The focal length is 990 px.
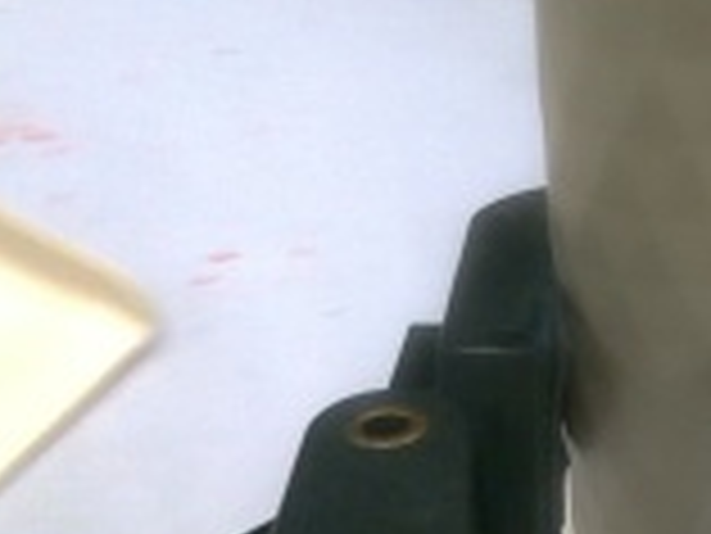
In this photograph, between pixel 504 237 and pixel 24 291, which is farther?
pixel 24 291

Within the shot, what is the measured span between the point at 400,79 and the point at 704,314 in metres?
0.35

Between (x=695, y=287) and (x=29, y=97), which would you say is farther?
(x=29, y=97)

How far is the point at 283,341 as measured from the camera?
0.30 meters

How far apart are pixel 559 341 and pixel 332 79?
0.34m

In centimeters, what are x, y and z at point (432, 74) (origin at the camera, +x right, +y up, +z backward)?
(3.4, 8.3, -42.9)

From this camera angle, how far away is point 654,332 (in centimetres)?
8.1

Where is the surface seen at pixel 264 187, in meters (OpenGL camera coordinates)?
(-0.029, 0.027, -0.352)

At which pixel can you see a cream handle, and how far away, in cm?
(695, 160), 7.1 cm

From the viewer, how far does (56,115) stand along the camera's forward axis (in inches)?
14.41

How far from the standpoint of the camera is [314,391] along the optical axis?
286 mm

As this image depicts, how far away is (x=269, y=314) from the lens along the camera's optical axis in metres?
0.31

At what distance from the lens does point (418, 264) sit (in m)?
0.33

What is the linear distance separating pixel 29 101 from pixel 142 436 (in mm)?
153

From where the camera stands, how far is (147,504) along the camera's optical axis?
0.831 feet

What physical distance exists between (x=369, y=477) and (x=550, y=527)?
0.80 inches

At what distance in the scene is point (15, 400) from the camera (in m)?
0.27

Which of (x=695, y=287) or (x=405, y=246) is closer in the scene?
(x=695, y=287)
